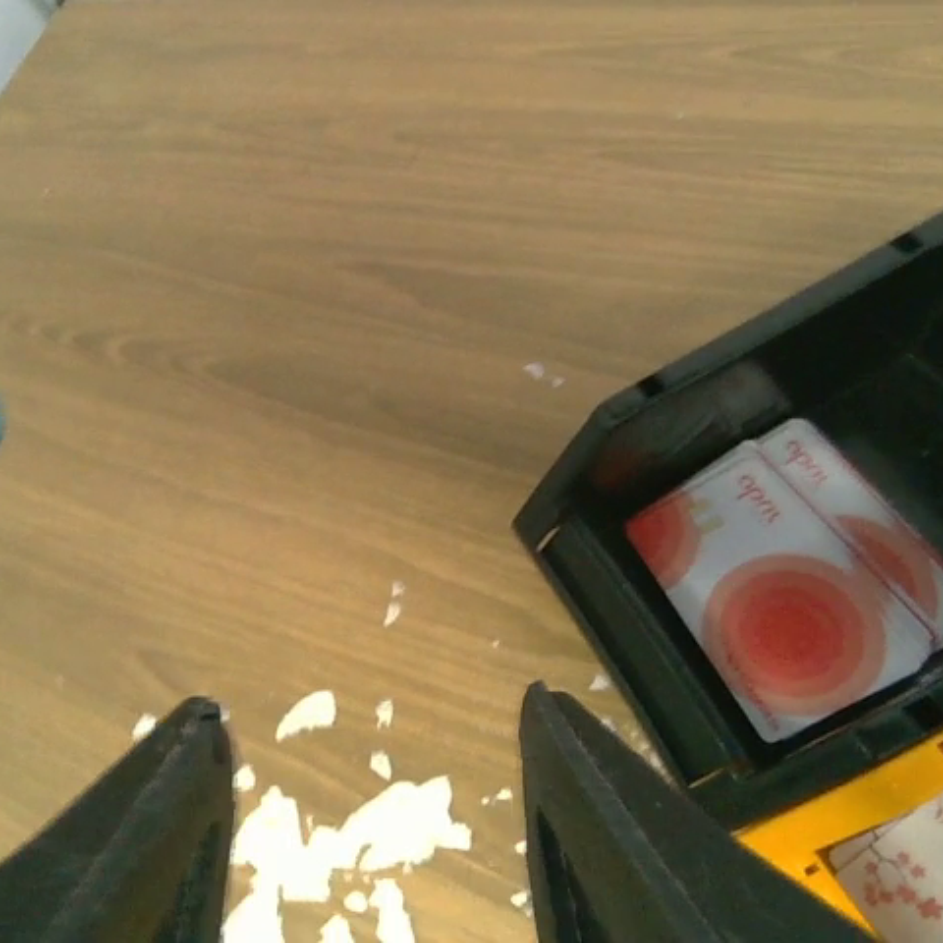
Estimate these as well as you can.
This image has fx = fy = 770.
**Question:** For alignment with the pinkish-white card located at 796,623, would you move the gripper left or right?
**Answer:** right

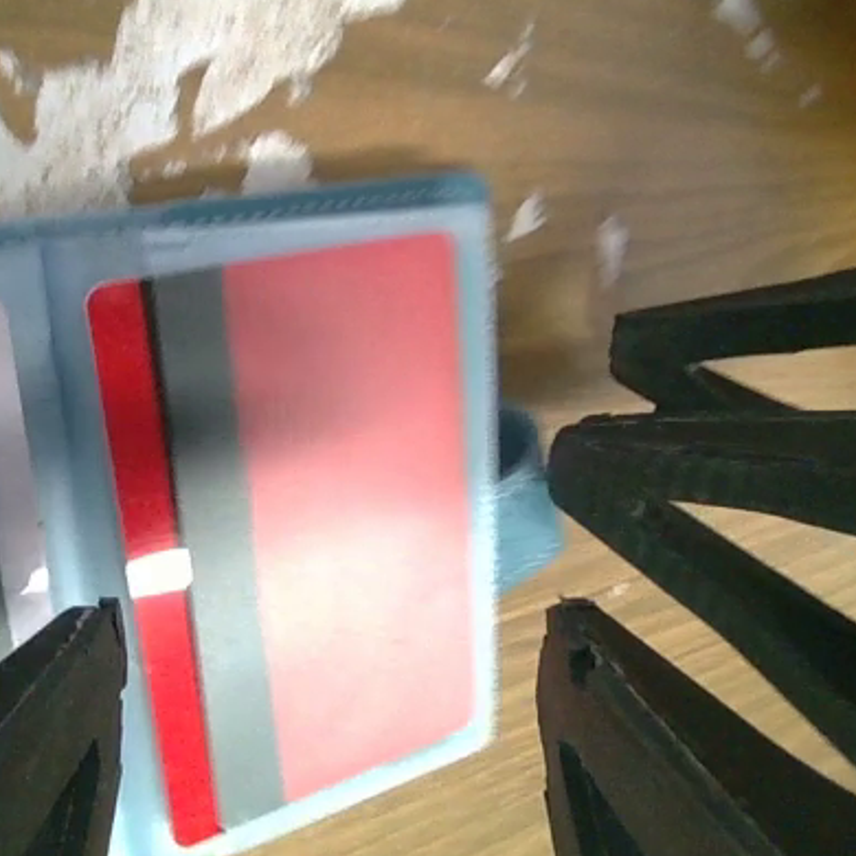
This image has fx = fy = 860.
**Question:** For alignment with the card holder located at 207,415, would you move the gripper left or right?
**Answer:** left

